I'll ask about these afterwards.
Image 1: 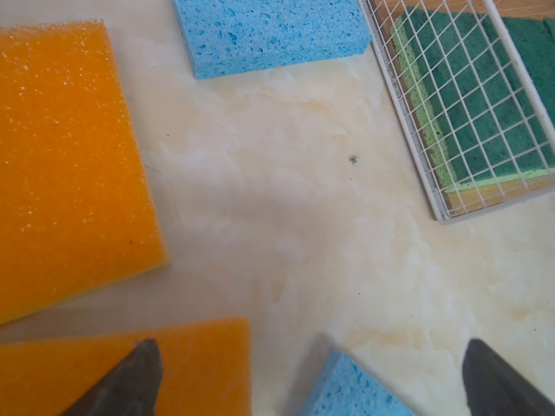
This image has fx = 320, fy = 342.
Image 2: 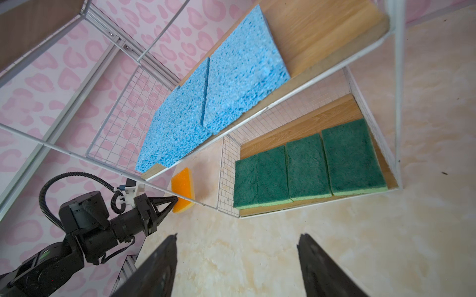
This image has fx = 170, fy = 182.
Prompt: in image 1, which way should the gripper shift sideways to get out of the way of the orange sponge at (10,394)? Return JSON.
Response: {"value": "right"}

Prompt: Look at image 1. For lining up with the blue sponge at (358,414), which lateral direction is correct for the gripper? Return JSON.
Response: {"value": "right"}

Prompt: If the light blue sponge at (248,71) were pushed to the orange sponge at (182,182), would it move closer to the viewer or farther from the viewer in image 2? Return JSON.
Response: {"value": "farther"}

